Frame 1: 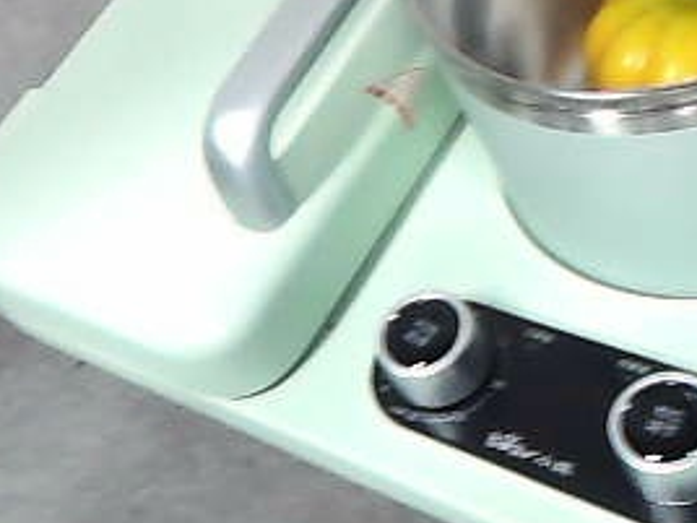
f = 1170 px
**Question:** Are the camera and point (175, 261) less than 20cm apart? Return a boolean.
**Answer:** False

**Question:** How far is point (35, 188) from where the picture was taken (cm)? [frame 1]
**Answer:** 46.0cm.

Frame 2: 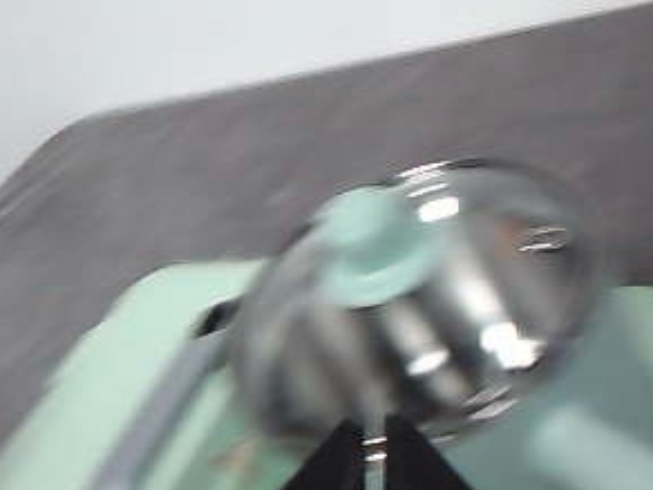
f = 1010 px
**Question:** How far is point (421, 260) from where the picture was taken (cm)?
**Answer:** 37.9cm.

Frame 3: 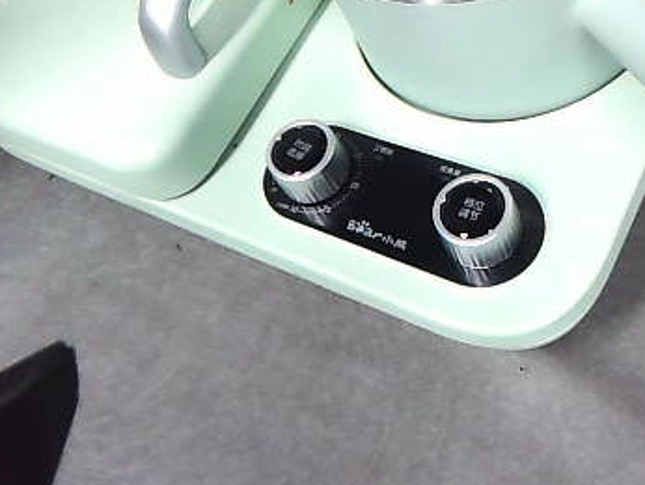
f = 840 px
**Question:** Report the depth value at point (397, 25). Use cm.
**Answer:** 32.3cm.

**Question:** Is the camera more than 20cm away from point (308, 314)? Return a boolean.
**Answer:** True

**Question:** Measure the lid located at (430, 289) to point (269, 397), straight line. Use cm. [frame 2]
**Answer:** 8.5cm.

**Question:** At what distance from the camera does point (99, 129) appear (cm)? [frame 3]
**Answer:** 39.7cm.

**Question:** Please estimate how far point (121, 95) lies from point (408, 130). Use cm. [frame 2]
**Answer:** 42.3cm.

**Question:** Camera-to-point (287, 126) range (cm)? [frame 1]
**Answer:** 39.5cm.

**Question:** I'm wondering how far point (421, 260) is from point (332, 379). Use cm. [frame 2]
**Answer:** 7.0cm.

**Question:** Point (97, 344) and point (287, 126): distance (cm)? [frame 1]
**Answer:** 11.0cm.

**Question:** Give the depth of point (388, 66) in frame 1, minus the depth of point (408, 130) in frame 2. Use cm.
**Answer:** -36.6cm.

